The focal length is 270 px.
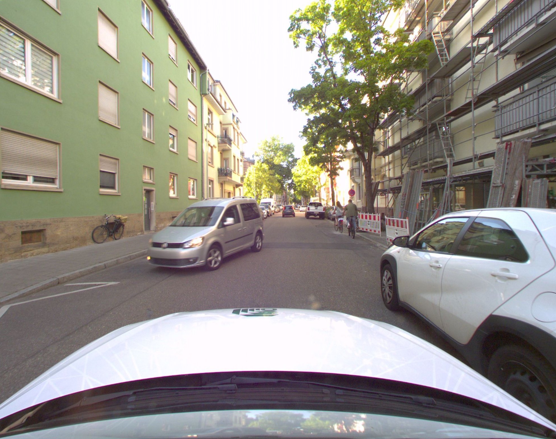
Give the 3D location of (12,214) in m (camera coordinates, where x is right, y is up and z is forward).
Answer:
(-7.41, 0.14, 6.91)

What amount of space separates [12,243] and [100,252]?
7.56 feet

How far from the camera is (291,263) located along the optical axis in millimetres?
7273

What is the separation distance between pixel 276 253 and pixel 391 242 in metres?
5.31

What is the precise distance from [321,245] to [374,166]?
15.1 meters

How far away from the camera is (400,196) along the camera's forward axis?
13448mm

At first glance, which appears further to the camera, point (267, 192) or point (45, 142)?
point (267, 192)

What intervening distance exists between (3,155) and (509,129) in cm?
1466

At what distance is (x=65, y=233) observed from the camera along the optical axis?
28.4ft

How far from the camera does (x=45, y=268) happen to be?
21.3ft

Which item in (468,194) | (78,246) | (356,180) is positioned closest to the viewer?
(78,246)

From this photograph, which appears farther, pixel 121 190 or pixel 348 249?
pixel 121 190

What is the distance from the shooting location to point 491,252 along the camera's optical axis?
2342 millimetres

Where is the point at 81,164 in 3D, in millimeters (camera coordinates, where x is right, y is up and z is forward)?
(-7298, 2016, 9337)

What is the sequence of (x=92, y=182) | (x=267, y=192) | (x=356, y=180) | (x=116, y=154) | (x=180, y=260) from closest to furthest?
1. (x=180, y=260)
2. (x=92, y=182)
3. (x=116, y=154)
4. (x=356, y=180)
5. (x=267, y=192)

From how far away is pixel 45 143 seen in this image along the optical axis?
796 centimetres

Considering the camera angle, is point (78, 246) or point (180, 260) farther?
point (78, 246)

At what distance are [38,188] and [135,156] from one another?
221 inches

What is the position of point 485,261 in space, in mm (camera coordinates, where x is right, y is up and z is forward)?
(1563, -306, 2293)

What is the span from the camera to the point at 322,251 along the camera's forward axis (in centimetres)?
912

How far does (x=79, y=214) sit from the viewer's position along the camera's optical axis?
9.31m

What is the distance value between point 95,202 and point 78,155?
1.89 meters

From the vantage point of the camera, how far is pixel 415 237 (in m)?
3.63
